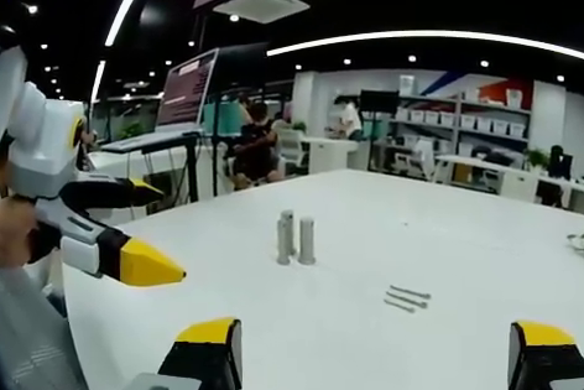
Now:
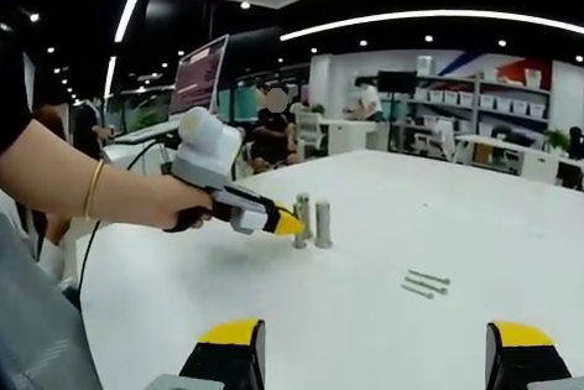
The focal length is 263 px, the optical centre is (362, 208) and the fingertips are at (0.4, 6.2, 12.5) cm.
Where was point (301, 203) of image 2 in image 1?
[285, 220]
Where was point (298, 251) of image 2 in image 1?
[282, 267]
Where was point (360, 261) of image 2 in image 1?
[343, 277]
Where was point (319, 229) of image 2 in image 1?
[303, 246]
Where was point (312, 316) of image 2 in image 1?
[296, 327]
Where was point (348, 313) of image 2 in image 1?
[331, 326]
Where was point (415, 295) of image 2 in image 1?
[396, 309]
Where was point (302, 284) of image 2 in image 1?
[285, 297]
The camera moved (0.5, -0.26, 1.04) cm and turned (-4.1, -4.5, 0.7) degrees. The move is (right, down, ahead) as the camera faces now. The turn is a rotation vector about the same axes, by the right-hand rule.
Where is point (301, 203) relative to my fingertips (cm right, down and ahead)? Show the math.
In image 1: (285, 220)
Lens distortion: small
Without the rotation = (285, 220) rotated by (4.1, 4.5, -0.7) degrees = (307, 202)
Disparity in x = 307 - 301 = 6 px, too small to triangulate
Estimated depth ≈ 36.7 cm
Right of the camera ≈ -8.7 cm
Down from the camera ≈ -0.7 cm
Offset = (right, down, depth) - fingertips = (-8.7, -0.7, 36.7) - (0.4, 6.2, 12.5) = (-9.1, -6.9, 24.2) cm
Would closing now pinch that exact spot? no
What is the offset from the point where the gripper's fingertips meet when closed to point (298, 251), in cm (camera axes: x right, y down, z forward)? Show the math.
In image 1: (282, 267)
Lens distortion: small
Without the rotation = (282, 267) rotated by (4.1, 4.5, -0.7) degrees = (306, 247)
Disparity in x = 306 - 298 = 8 px, too small to triangulate
Estimated depth ≈ 34.6 cm
Right of the camera ≈ -8.7 cm
Down from the camera ≈ 5.9 cm
Offset = (right, down, depth) - fingertips = (-8.7, 5.9, 34.6) - (0.4, 6.2, 12.5) = (-9.1, -0.3, 22.1) cm
Would closing now pinch that exact spot? no
